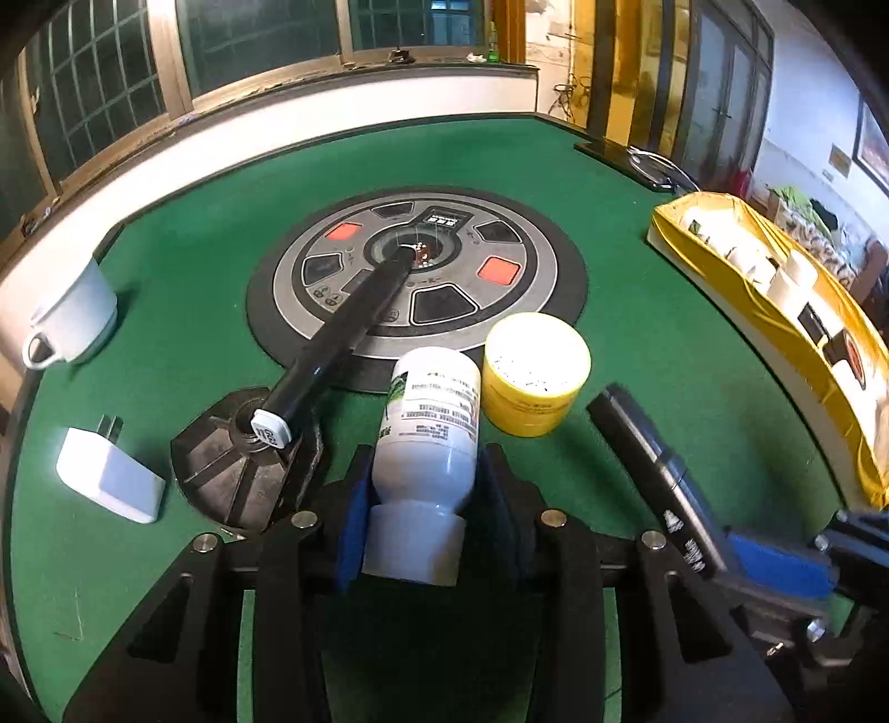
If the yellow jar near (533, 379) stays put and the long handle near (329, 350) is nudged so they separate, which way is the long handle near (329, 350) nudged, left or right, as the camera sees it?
left
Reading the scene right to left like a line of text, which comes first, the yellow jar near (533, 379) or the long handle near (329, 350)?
the yellow jar
